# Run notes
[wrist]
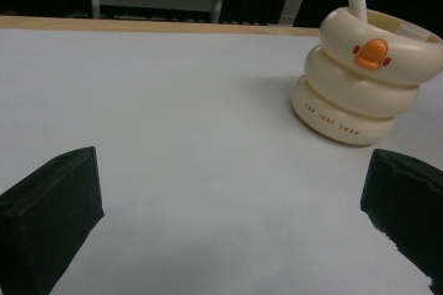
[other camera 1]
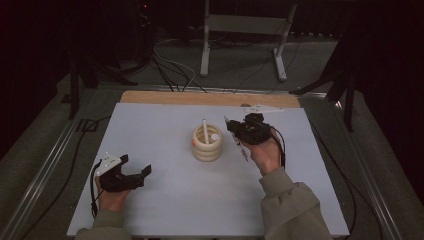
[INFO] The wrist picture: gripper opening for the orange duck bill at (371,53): 16 mm
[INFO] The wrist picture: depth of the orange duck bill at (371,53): 195 mm
